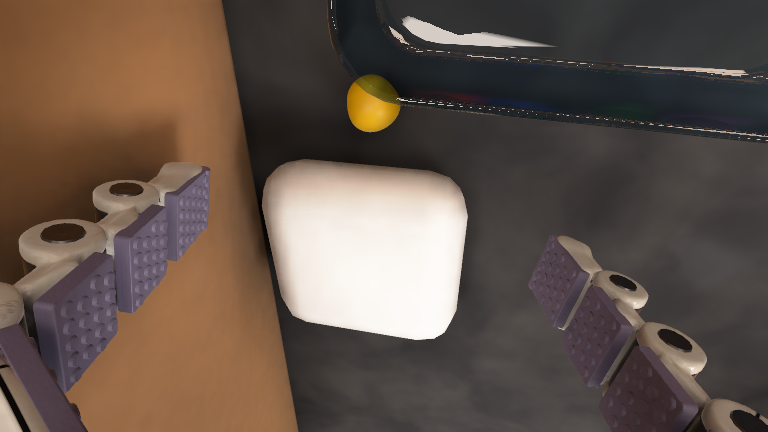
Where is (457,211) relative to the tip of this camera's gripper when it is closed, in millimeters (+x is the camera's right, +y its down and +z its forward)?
(30, -6, 18)

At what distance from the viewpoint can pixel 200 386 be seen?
0.187 metres

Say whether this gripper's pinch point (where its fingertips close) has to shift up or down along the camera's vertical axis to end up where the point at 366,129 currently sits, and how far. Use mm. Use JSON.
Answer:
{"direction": "up", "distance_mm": 38}

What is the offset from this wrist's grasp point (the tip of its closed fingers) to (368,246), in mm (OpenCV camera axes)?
(-5, 8, 26)

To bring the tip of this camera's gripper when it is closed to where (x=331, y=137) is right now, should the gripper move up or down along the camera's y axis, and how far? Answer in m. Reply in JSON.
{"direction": "up", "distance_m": 0.039}

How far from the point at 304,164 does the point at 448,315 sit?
0.095 meters

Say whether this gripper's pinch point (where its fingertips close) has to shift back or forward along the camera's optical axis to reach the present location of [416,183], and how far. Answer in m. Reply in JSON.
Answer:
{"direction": "forward", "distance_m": 0.019}

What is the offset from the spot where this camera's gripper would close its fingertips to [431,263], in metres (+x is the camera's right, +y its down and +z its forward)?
(0.021, 0.015, 0.025)

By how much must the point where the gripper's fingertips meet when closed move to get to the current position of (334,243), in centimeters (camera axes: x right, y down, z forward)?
(-1.9, 0.7, 2.9)

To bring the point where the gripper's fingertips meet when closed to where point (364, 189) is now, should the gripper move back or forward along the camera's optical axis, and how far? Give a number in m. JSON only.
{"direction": "forward", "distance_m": 0.020}

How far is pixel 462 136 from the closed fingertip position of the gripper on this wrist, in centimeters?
5.7

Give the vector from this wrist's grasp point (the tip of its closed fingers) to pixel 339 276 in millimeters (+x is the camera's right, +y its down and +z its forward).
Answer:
(-18, 22, 39)

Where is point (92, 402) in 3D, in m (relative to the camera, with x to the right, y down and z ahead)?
(-0.087, 0.055, 0.128)

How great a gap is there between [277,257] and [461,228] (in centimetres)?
8.3

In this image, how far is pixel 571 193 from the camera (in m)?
0.181

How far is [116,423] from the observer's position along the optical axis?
139mm

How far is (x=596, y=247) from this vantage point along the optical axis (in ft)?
0.634

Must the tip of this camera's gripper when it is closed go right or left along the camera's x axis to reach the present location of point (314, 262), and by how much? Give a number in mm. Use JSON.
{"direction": "left", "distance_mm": 29}

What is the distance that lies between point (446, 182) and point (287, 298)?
97 millimetres

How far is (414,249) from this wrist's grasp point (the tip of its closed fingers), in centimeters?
2.7
